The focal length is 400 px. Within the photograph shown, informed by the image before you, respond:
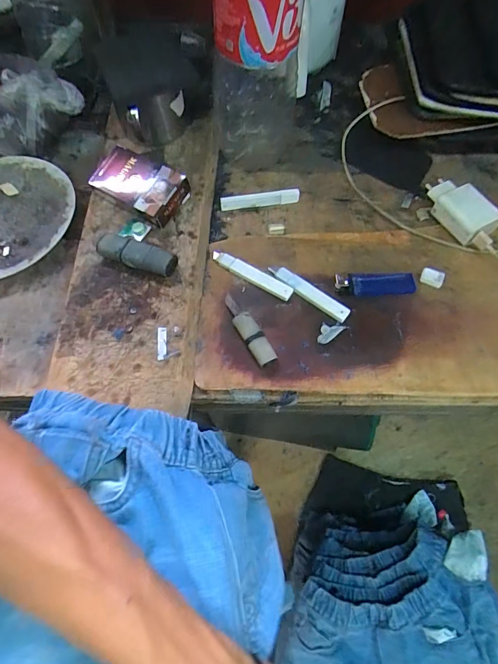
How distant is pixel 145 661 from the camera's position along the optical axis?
0.212 meters

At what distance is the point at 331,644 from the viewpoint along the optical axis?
652 millimetres

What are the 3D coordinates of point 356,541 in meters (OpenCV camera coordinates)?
(0.219, 0.429, 0.824)

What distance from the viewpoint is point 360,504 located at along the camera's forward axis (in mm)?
1042

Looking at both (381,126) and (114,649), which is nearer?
(114,649)

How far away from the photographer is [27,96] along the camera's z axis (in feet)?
1.423

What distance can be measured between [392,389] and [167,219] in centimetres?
28.6

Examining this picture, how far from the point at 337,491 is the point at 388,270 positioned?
2.659 feet

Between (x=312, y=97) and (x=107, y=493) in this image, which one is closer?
(x=107, y=493)

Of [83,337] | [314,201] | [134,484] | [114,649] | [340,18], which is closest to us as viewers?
[114,649]

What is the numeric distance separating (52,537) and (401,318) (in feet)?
1.122

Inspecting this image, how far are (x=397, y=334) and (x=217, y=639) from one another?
0.289 metres

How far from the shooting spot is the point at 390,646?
67.7 centimetres

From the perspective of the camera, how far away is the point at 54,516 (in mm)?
240

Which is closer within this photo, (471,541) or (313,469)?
(471,541)

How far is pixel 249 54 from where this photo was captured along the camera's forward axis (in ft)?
1.184

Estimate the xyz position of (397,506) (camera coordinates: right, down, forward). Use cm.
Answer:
(37.9, 44.3, 102.4)

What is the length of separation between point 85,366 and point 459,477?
1084mm

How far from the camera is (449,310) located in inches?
16.05

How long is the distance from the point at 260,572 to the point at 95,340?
24.6 centimetres

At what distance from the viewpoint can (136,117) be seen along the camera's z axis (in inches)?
16.73

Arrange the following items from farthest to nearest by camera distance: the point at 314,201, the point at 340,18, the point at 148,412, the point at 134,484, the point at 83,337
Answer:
the point at 340,18 → the point at 314,201 → the point at 83,337 → the point at 148,412 → the point at 134,484

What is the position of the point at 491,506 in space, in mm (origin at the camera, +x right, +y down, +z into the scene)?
(640, 460, 1063)
